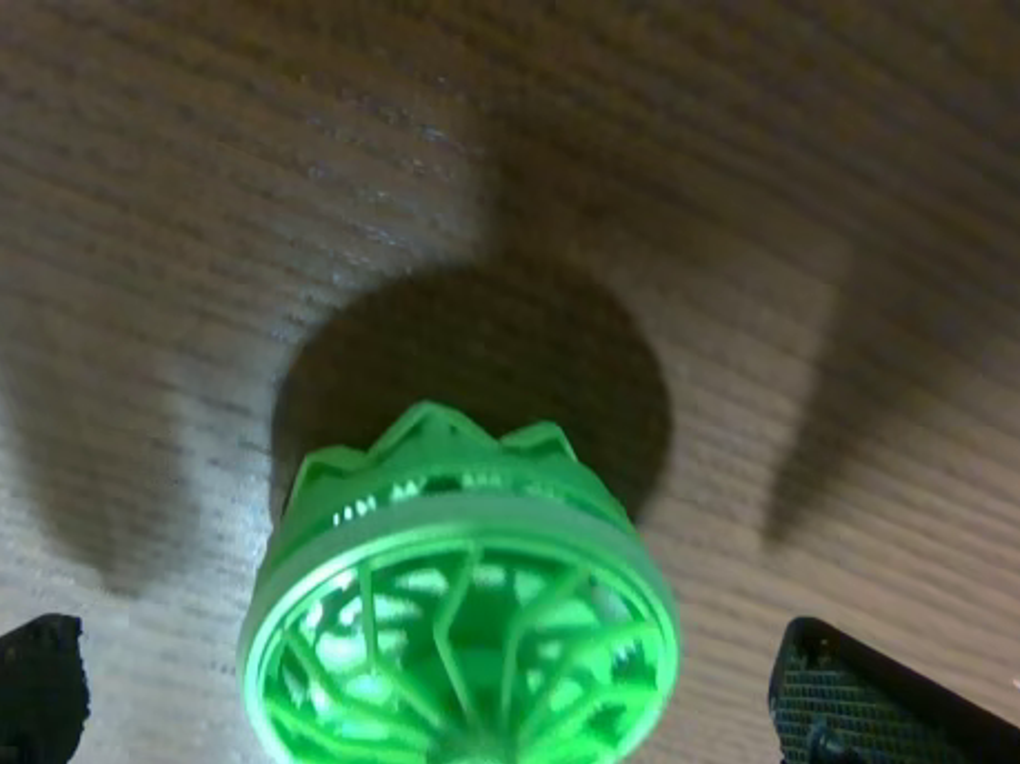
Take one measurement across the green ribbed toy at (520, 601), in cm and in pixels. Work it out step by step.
True size ≈ 4.5 cm
Edge pixels: (254, 601), (672, 601)
Apparent size = 672 − 254 = 418 px
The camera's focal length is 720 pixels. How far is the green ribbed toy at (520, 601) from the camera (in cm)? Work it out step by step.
Depth = focal length × true size ÷ apparent size = 720 × 4.5 ÷ 418 = 7.8 cm
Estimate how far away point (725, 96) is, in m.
0.075
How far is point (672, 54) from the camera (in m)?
0.073
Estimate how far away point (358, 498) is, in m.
0.079
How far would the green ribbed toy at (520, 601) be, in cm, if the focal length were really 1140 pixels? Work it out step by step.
Depth = focal length × true size ÷ apparent size = 1140 × 4.5 ÷ 418 = 12.3 cm
